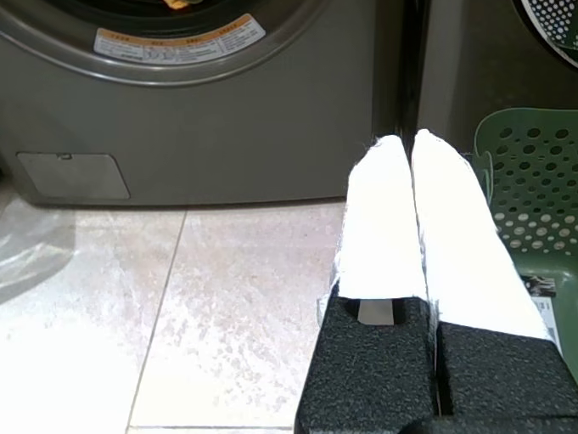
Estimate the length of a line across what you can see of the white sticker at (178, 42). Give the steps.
Actual size ≈ 24.6 cm
Endpoints: (95, 51), (265, 34)
Size in pixels = √((265 - 95)² + (51 - 34)²) = 171 px
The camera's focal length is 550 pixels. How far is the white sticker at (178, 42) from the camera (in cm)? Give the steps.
Depth = focal length · actual size / size in pixels = 550 · 24.6 / 171 = 79.1 cm
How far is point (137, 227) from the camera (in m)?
0.98
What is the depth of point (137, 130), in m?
0.86
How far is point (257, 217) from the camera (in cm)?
100.3
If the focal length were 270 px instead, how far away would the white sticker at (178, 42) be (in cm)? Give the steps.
Depth = focal length · actual size / size in pixels = 270 · 24.6 / 171 = 38.8 cm
